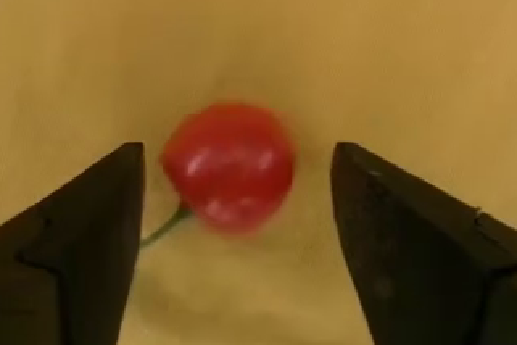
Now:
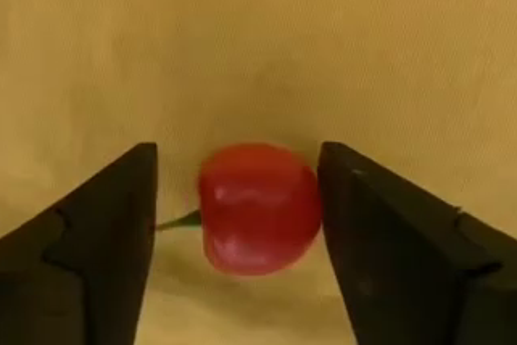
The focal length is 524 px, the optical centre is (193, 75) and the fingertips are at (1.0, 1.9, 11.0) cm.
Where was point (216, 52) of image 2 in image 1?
[172, 57]
